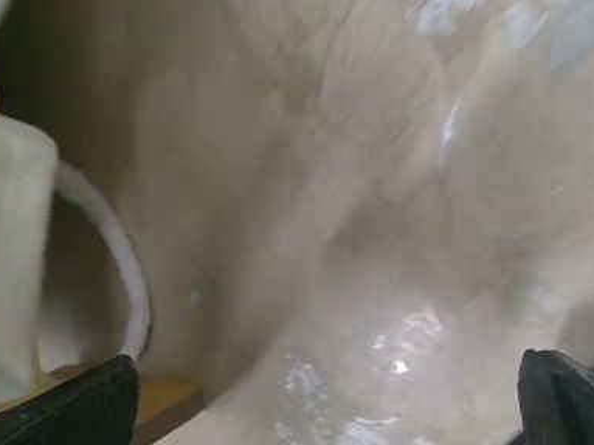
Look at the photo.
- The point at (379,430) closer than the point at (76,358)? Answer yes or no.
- Yes
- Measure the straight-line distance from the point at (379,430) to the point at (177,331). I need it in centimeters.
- 7.7 cm
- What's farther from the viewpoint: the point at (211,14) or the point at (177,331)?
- The point at (177,331)
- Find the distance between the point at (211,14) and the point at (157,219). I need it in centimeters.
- 6.7 cm
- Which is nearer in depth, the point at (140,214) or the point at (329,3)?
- The point at (329,3)
